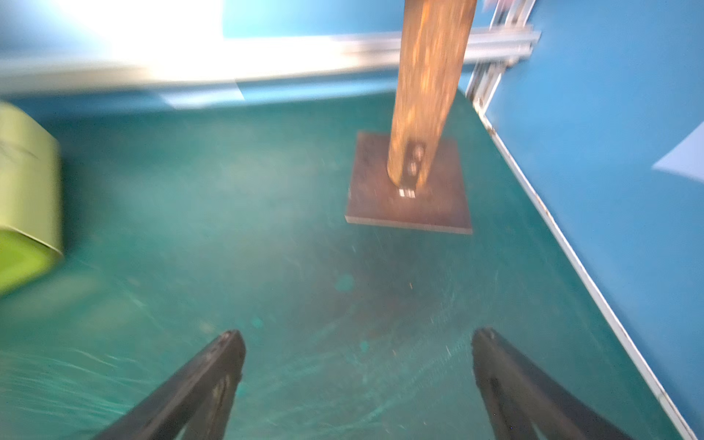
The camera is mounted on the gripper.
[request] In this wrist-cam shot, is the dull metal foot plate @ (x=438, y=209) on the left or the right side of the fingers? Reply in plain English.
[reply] To center on the dull metal foot plate, the arm must translate right.
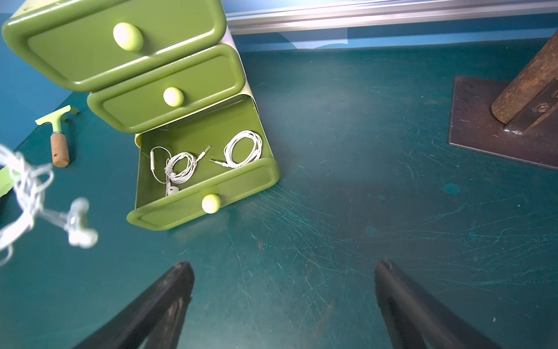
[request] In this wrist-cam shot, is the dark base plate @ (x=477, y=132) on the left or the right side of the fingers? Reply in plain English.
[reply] To center on the dark base plate, the arm must translate right.
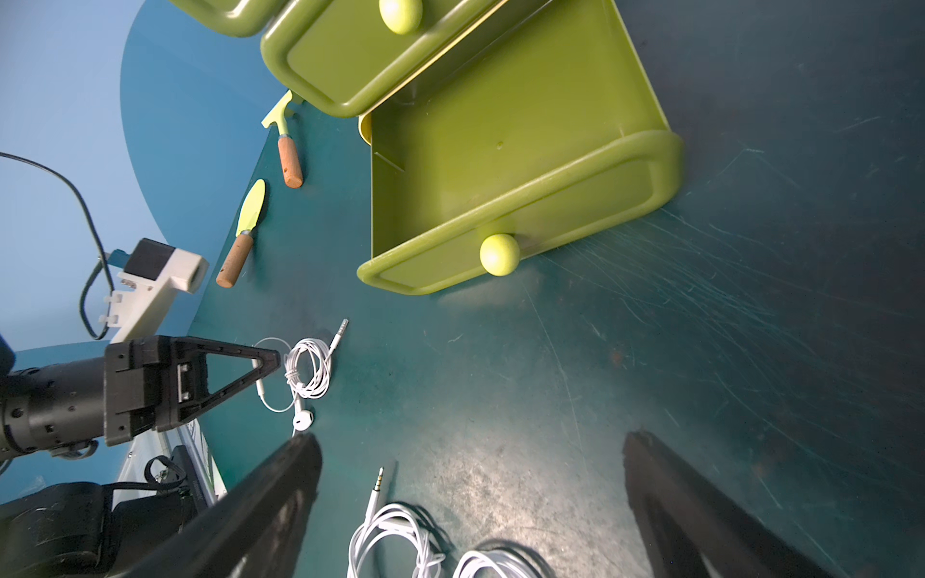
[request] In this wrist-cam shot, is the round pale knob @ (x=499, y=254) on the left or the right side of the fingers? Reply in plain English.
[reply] To center on the round pale knob @ (x=499, y=254), the arm must translate right.
